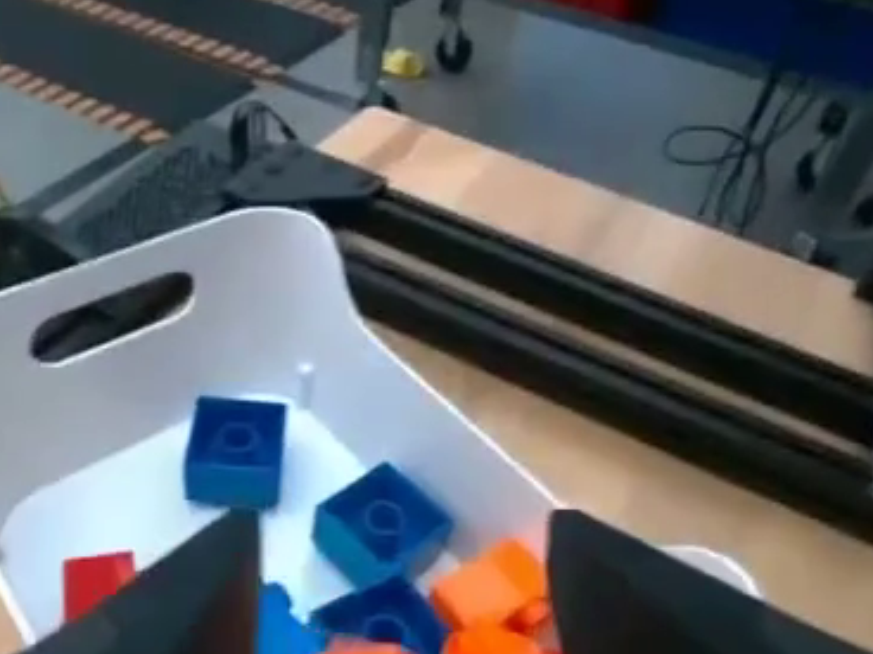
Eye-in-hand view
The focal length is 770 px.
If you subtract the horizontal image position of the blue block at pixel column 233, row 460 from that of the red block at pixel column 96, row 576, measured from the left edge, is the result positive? no
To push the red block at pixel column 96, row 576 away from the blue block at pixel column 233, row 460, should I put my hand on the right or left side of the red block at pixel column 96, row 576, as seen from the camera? right
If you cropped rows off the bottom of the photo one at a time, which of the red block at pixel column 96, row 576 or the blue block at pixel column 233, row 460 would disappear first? the red block
